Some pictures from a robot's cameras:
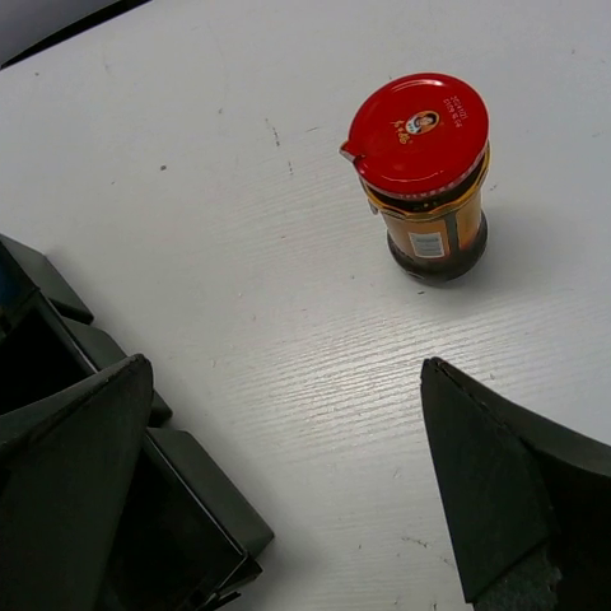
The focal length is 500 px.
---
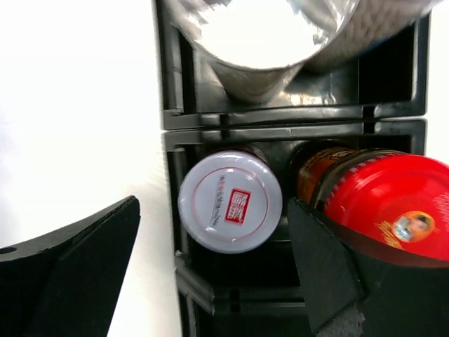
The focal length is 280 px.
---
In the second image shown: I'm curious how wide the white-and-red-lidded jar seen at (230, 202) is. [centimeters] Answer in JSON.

{"answer_cm": 6.1}

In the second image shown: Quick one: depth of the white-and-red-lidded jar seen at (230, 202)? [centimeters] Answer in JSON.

{"answer_cm": 16.1}

